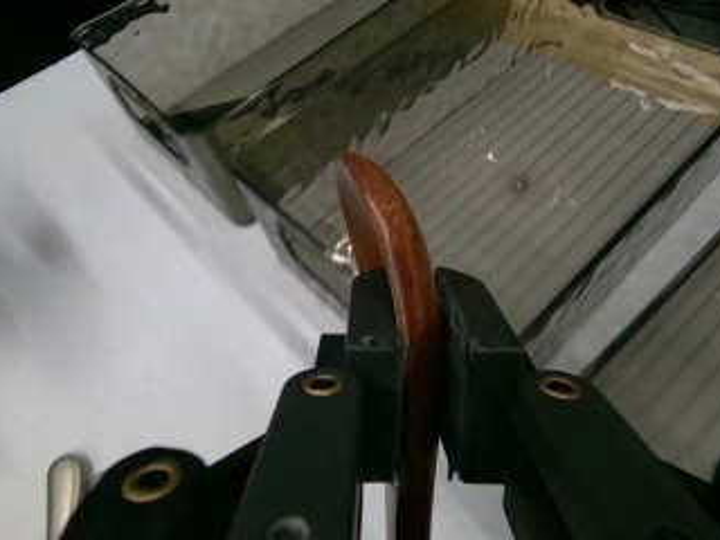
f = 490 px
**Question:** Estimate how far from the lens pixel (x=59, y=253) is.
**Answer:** approx. 31.9cm

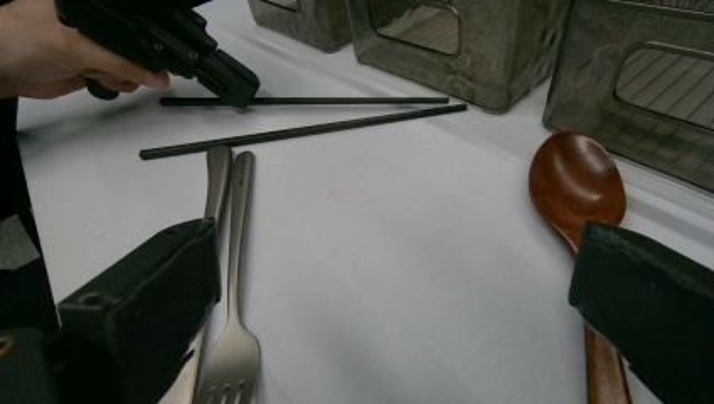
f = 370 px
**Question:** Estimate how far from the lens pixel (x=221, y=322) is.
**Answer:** approx. 16.7cm

